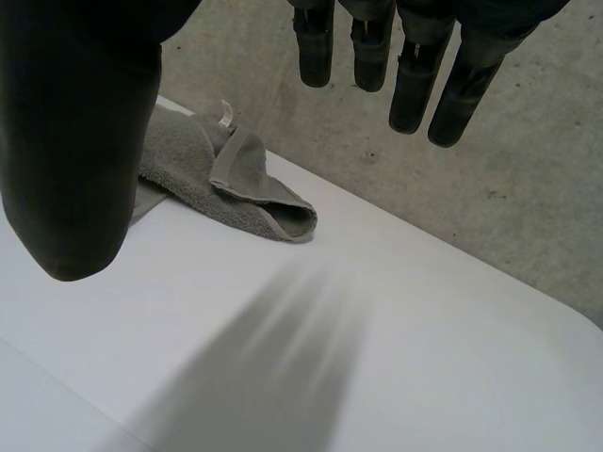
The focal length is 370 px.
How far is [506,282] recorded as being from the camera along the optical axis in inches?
22.66

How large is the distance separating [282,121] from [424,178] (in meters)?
0.271

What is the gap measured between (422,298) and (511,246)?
27.8 centimetres

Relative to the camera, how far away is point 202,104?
2.372 feet

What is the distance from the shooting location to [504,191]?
23.05 inches

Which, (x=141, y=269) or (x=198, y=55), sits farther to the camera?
(x=198, y=55)

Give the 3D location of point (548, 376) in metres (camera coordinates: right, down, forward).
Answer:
(0.259, 0.158, 0.379)

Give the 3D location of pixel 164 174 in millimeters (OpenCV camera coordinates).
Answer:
(-132, -48, 367)

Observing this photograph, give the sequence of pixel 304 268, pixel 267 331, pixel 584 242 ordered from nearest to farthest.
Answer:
pixel 267 331, pixel 304 268, pixel 584 242

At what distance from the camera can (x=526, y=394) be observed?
338mm

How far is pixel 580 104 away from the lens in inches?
20.42

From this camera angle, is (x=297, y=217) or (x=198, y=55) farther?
(x=198, y=55)

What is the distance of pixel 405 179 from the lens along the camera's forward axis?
0.633 meters

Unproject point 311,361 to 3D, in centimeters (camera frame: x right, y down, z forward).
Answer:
(1.0, 10.3, 27.7)

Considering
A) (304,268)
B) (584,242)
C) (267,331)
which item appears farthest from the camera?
(584,242)

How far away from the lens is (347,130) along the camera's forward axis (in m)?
0.643

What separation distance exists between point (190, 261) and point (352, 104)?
1.411ft

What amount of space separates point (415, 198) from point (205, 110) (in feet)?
1.411

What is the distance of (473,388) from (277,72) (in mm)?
563

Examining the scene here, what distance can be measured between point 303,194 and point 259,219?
19.8 cm

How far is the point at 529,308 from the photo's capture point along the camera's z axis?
0.523 meters

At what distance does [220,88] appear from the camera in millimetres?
702

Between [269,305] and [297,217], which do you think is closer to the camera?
[269,305]
